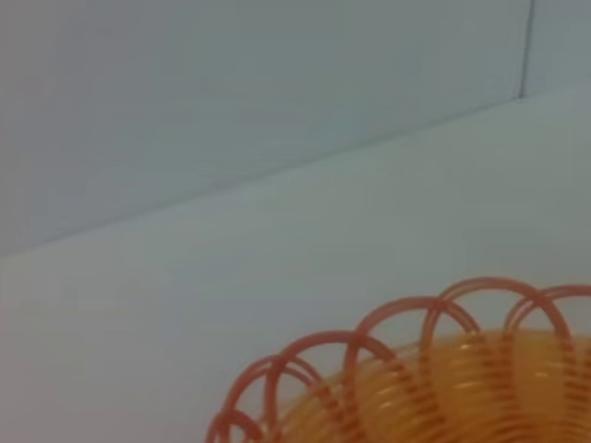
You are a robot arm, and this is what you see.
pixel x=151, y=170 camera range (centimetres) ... 50.1
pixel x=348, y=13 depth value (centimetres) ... 54.6
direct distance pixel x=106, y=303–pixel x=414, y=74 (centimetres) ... 25.0
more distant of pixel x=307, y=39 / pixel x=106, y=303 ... pixel x=307, y=39
